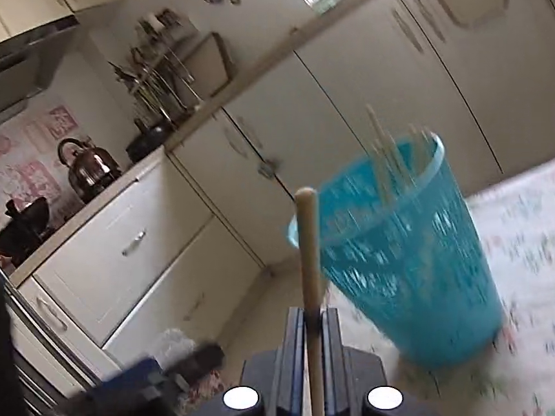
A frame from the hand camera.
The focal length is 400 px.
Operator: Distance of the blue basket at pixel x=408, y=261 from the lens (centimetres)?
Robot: about 25.3 centimetres
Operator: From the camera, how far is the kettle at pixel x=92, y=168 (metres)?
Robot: about 1.531 metres
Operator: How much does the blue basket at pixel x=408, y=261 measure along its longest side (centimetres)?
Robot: about 19.1 centimetres
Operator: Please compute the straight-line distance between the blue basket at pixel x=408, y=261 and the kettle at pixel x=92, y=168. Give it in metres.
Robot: about 1.660 metres
